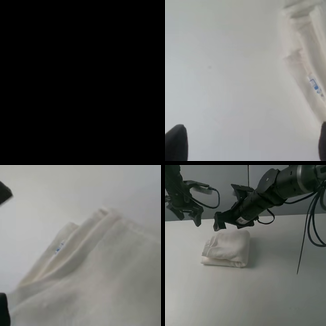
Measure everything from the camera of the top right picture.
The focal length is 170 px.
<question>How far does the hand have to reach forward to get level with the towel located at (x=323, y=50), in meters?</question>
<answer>0.128 meters</answer>
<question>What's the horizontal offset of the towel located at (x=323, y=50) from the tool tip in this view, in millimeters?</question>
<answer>100 millimeters to the right</answer>
